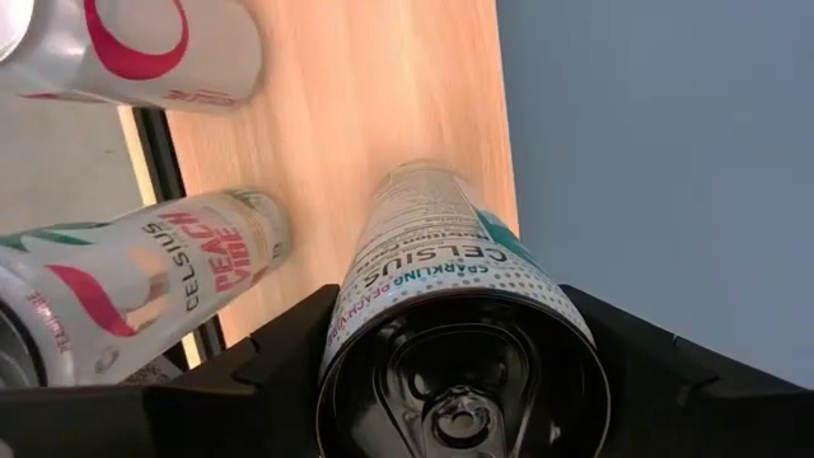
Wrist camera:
If a second camera were placed far out along the first camera's view direction, facing back at it, which object would it see as closer, the dark cylindrical can at (462, 370) or the silver-and-red cola can at (115, 285)?

the silver-and-red cola can

If this photo were flipped top-to-bottom, which side of the dark cylindrical can at (462, 370) would the silver-and-red cola can at (115, 285) be on: left or right?

left

If this photo were printed as a transparency, would the silver-and-red cola can at (115, 285) appear on the left or right when viewed face-up?

left

